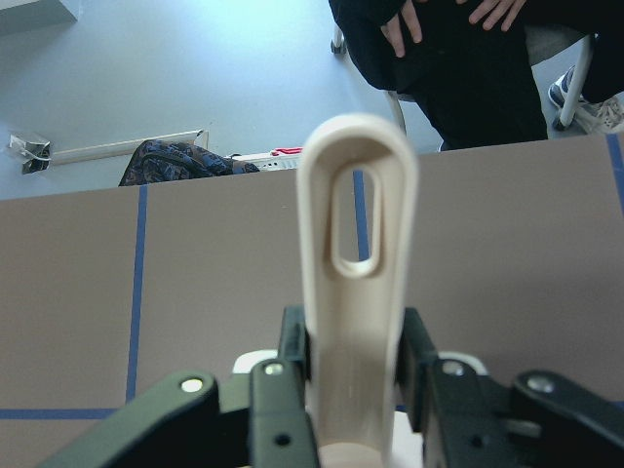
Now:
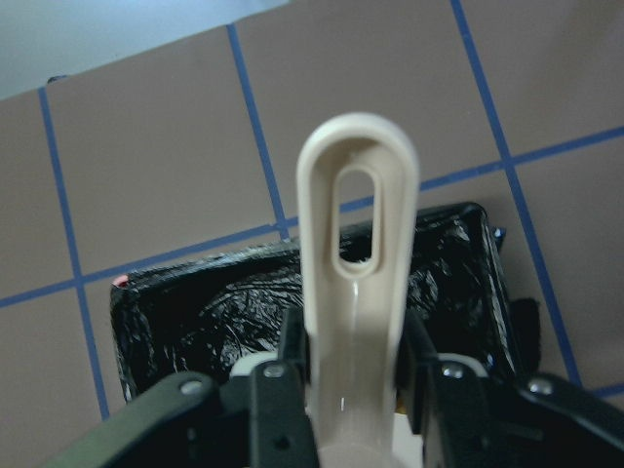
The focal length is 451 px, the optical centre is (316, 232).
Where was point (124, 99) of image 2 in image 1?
[233, 208]
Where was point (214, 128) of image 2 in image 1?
hidden
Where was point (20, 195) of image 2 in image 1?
[100, 290]
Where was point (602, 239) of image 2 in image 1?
out of view
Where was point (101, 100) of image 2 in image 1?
[209, 204]
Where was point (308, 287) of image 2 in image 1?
moved
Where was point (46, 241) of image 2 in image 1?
[113, 348]
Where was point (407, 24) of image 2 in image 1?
[575, 189]
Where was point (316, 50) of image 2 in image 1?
[459, 197]
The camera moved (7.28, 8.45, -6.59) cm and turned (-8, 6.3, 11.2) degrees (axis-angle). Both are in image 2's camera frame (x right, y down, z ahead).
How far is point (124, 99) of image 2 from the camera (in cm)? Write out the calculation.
Same point in image 1: (233, 208)
Lens distortion: small
With the camera's turn undone = (233, 208) rotated by (8, -6.3, -11.2) degrees = (169, 165)
Disparity in y = 165 - 99 = 66 px
Pixels from centre = 165 - 232 = -67 px
Depth = (focal length × move down - pixels from centre × move ahead) / disparity = (451 × 8.45 - (-67) × (-6.59)) / 66 = (3810.95 - 441.53) / 66 = 3369.42 / 66 = 51.1 cm
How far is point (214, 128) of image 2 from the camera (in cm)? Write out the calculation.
Same point in image 1: hidden, so can't triangulate
Depth ≈ 49.8 cm
